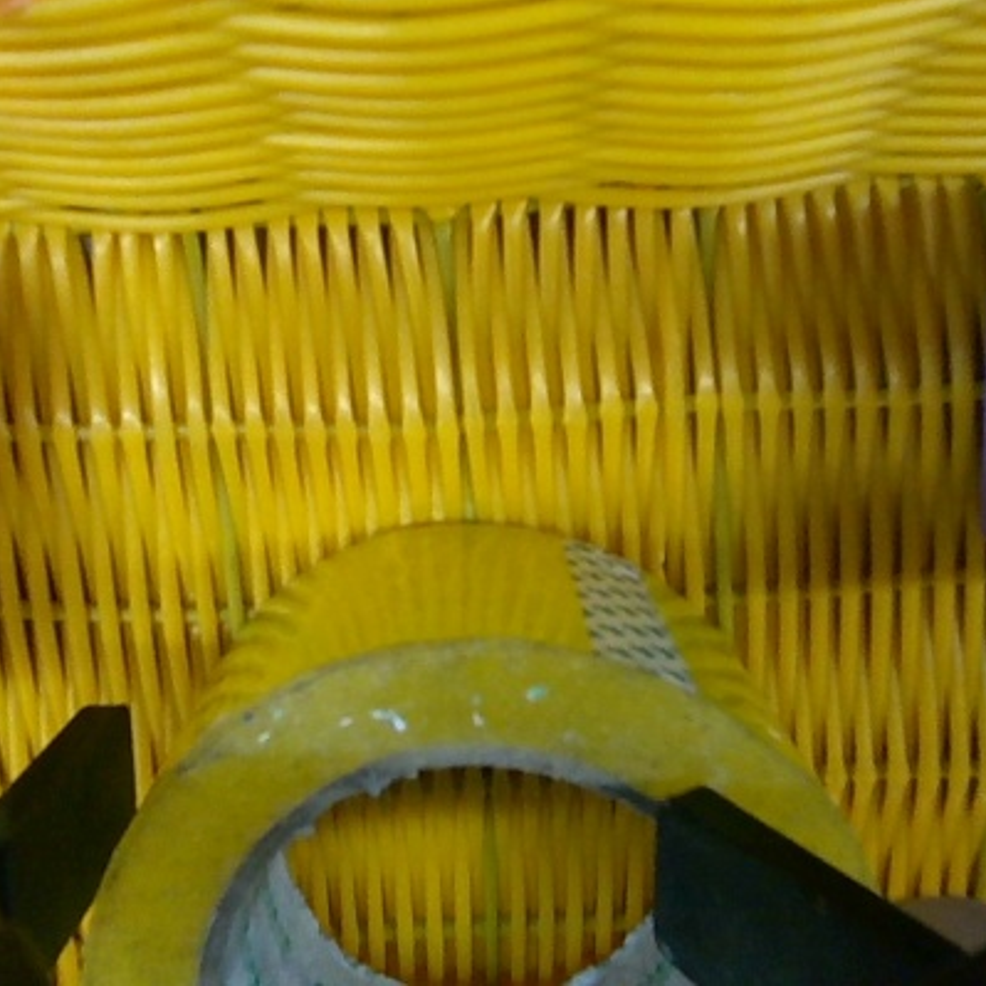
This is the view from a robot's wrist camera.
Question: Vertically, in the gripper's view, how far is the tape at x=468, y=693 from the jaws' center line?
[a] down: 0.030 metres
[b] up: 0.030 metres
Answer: b

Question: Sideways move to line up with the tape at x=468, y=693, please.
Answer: Right: 0.010 metres

